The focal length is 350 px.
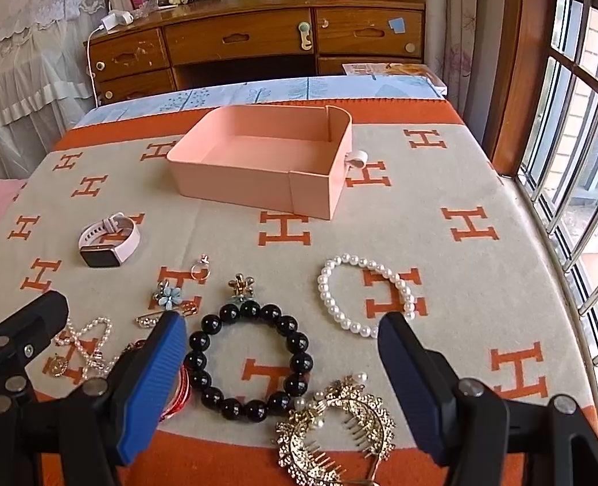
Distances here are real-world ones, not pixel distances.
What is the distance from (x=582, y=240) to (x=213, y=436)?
2.499ft

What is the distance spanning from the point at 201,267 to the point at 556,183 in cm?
87.8

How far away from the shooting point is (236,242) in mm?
312

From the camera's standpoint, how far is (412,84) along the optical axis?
528 mm

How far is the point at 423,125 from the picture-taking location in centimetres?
42.5

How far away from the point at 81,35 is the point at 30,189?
1.070 metres

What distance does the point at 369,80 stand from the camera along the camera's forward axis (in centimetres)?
54.6

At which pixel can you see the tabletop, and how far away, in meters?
[470,288], 0.257 meters

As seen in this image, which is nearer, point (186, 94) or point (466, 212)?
point (466, 212)

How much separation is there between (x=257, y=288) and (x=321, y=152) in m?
0.191

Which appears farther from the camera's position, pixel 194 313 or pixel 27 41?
pixel 27 41

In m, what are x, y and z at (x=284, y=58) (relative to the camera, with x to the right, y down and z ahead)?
(-0.041, -0.601, 1.036)

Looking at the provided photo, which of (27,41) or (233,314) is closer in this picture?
(233,314)

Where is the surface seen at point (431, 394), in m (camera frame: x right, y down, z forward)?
(0.032, 0.036, 0.074)

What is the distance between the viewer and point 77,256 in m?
0.315

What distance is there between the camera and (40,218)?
366 mm

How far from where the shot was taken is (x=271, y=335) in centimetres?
24.7

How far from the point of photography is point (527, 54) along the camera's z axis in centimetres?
63.1
